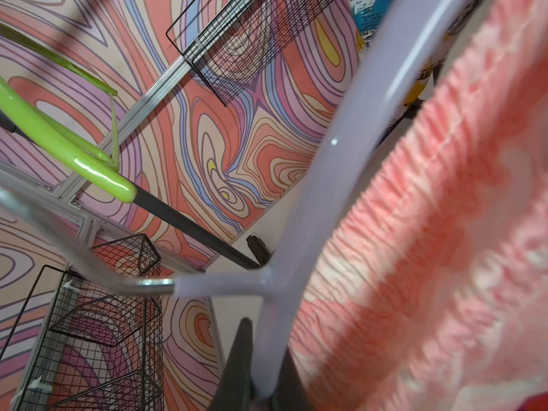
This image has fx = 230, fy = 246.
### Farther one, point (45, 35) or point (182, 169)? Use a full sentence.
Of the pair point (45, 35) and point (182, 169), the one farther out is point (182, 169).

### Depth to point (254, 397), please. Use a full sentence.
From the lens, point (254, 397) is about 0.065 m away.

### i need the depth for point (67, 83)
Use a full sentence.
Point (67, 83) appears at a camera distance of 0.434 m.

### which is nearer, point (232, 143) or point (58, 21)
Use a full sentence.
Measured from the camera, the closer of point (232, 143) and point (58, 21) is point (58, 21).

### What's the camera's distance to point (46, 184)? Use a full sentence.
The range from the camera to point (46, 184) is 0.487 m.

